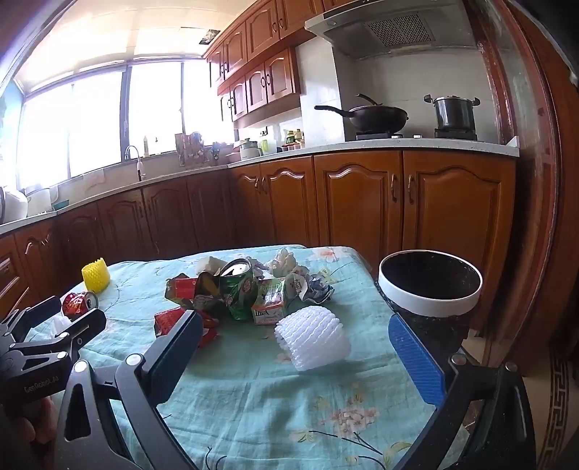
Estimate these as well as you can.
Operator: Which is at a greater distance from the camera, the point at column 439, row 234 or the point at column 292, row 365?
Robot: the point at column 439, row 234
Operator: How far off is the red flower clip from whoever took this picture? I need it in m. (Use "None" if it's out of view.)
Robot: None
